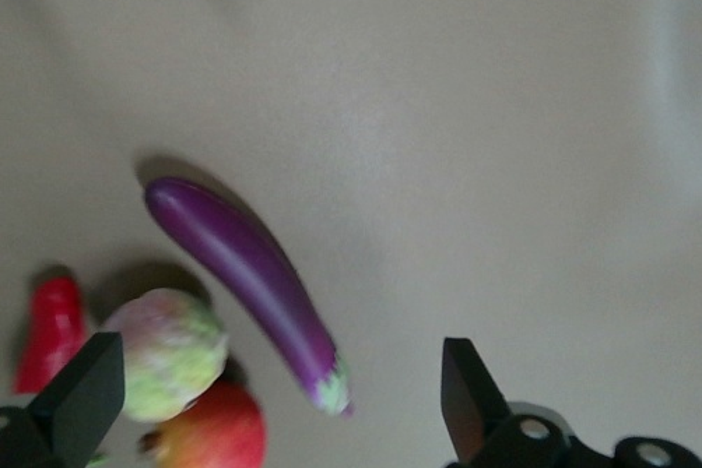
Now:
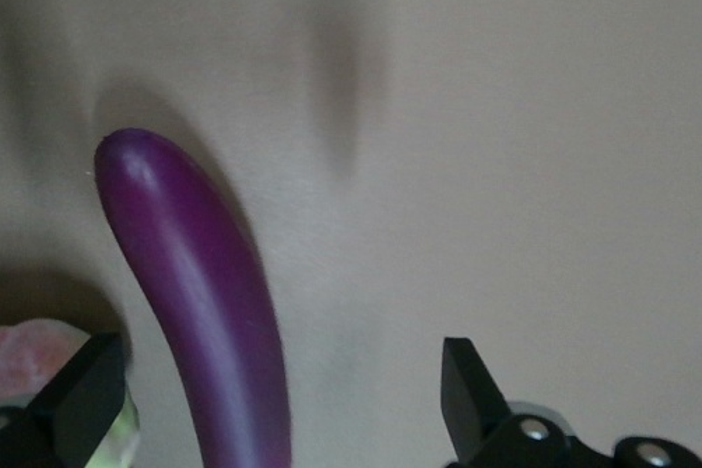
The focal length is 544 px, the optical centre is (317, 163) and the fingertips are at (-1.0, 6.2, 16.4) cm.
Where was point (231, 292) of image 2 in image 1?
[257, 260]
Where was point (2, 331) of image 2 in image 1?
[134, 302]
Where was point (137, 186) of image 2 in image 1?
[169, 210]
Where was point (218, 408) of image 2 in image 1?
[272, 322]
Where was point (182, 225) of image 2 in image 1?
[206, 225]
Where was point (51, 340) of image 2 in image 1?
[160, 299]
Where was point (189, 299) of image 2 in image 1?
[229, 266]
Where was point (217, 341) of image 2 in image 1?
[257, 287]
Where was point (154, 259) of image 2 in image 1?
[199, 246]
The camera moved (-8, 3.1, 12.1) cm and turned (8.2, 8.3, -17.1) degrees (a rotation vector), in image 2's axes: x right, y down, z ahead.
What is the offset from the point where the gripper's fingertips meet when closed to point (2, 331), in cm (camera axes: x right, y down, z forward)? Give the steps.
Match in image 1: (134, 302)
Lens distortion: small, but the parallax is too slight for a reliable depth
Estimated depth ~ 18.6 cm
Right of the camera = (x - centre x) * depth / focal length = (2 - 317) * 18.6 / 544 = -10.8 cm
Down from the camera = (y - centre y) * depth / focal length = (331 - 163) * 18.6 / 544 = 5.7 cm
Offset = (right, down, depth) - fingertips = (-10.8, 5.7, 18.6) - (-1.0, 6.2, 16.4) = (-9.8, -0.5, 2.2) cm
Between the fingers? no
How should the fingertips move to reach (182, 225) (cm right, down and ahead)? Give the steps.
Match in image 1: (206, 225)
Lens distortion: small
With the camera's turn undone = (206, 225) rotated by (-8.2, -8.3, 17.1) degrees = (92, 259)
Disparity in x = 92 - 182 = -90 px
Pixels from centre = 92 - 317 = -225 px
Depth = (focal length * move right - pixels from centre * move ahead) / disparity = (544 * (-8) - (-225) * 12.1) / (-90) = (-4352 - (-2722.5)) / (-90) = -1629.5 / (-90) = 18.1 cm
Right of the camera = (x - centre x) * depth / focal length = (182 - 317) * 18.1 / 544 = -4.5 cm
Down from the camera = (y - centre y) * depth / focal length = (225 - 163) * 18.1 / 544 = 2.1 cm
Offset = (right, down, depth) - fingertips = (-4.5, 2.1, 18.1) - (-1.0, 6.2, 16.4) = (-3.5, -4.1, 1.7) cm
Between the fingers? no
